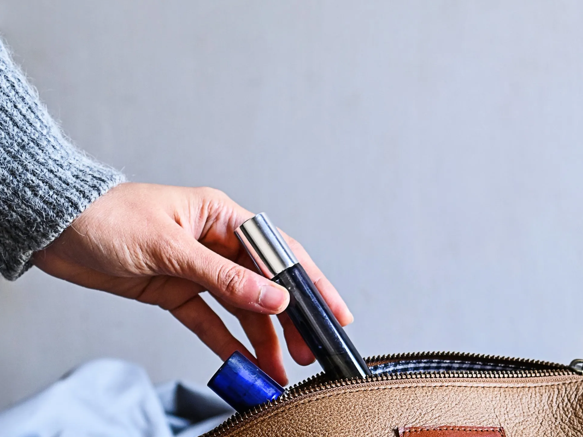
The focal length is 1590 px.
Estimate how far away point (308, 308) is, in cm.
73.0
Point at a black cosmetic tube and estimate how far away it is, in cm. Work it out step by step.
Pixel: (303, 301)
Endpoints: (249, 220), (356, 380)
Apparent span = √((356 - 249)² + (380 - 220)²) = 192 px
Actual span ≈ 8.8 cm
Depth = focal length · actual span / apparent span = 1590 · 8.8 / 192 = 72.9 cm
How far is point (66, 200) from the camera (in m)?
0.74
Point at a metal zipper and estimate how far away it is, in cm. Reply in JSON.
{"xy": [406, 369], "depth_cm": 73.2}
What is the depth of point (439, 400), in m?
0.69
